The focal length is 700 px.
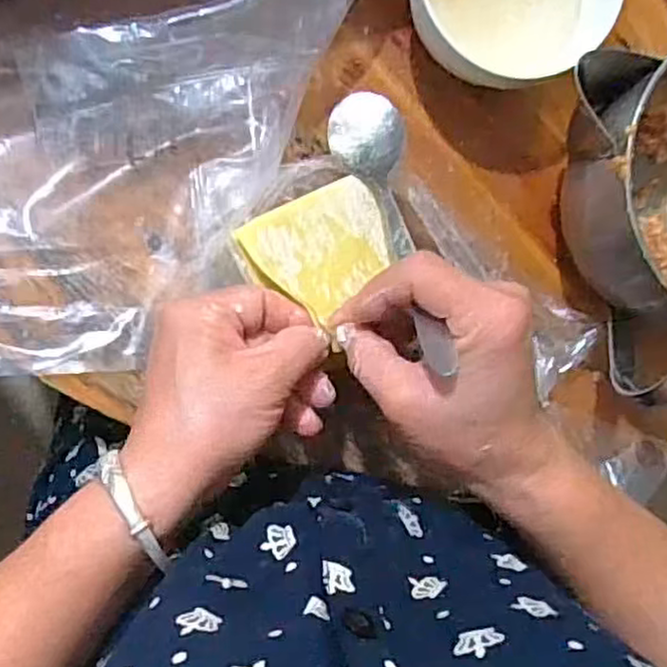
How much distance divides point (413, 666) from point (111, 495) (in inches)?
5.29

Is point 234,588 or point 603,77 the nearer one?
point 234,588

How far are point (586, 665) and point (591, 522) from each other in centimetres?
9.8

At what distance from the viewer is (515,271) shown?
436mm

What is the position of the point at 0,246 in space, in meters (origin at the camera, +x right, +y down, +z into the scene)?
(-0.180, -0.047, 0.371)

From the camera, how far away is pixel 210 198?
1.284 ft

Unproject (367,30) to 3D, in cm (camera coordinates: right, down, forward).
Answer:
(1.9, -17.9, 42.3)

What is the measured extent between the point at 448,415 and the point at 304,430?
76mm

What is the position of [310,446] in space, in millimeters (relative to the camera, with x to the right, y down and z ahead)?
(-14, 66, 403)

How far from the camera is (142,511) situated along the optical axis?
0.898 feet

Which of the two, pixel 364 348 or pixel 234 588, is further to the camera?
pixel 364 348

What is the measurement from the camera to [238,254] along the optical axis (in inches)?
13.52

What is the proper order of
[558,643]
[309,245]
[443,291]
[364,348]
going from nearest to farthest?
[558,643] < [443,291] < [364,348] < [309,245]

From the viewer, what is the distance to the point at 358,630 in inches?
8.95

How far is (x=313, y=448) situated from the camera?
0.40 m

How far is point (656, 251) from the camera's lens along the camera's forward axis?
1.439 feet

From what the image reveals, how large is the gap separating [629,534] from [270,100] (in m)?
0.28

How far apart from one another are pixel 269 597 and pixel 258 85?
26.6 cm

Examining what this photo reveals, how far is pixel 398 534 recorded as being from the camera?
295 millimetres

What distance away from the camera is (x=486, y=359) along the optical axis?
10.79 inches

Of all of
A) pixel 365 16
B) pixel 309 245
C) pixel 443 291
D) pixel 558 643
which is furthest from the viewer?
pixel 365 16

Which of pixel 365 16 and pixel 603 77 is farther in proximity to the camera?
pixel 365 16

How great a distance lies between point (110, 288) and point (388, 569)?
21.9cm
